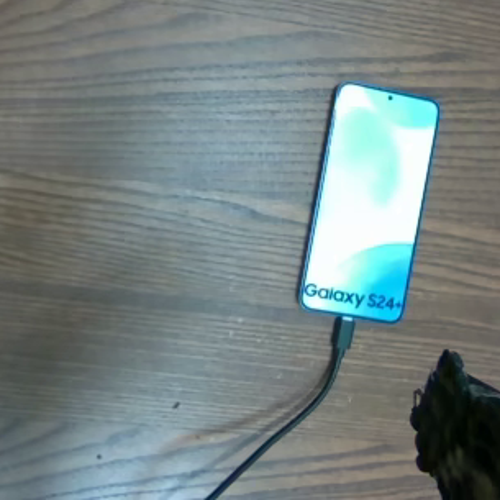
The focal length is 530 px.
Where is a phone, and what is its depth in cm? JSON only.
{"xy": [382, 120], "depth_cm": 36.4}
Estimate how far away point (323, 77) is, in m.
0.37
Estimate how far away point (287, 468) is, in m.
0.37
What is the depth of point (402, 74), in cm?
37.4
